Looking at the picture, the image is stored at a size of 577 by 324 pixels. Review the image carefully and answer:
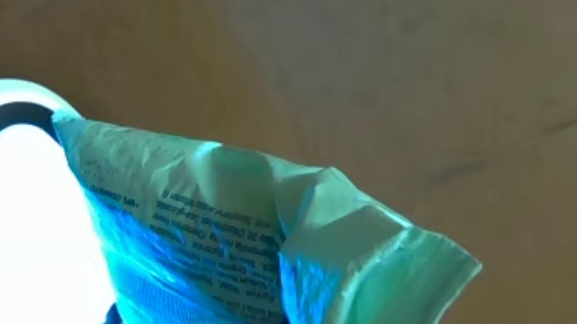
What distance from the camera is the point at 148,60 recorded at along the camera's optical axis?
0.24m

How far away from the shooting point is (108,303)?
0.582ft

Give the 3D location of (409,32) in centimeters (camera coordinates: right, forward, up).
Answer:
(5.0, 21.7, 5.4)

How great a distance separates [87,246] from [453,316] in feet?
0.66

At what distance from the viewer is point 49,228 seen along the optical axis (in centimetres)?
16.5

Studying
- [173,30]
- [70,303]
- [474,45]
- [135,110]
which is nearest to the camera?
[70,303]

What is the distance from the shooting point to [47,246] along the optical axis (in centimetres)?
16.4

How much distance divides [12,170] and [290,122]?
0.12m

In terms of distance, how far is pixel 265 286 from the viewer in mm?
99

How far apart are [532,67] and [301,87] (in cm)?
9.9

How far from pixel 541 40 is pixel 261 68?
4.65 inches

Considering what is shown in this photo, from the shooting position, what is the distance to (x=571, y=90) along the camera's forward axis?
0.21 meters

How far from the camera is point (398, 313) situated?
7.4cm

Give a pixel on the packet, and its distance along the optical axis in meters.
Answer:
(235, 260), 0.102 meters

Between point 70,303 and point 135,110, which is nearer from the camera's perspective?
point 70,303

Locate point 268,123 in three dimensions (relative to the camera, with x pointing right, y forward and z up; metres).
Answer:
(-0.008, 0.251, 0.018)

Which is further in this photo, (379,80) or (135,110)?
(135,110)

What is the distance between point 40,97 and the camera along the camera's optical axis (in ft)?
0.53
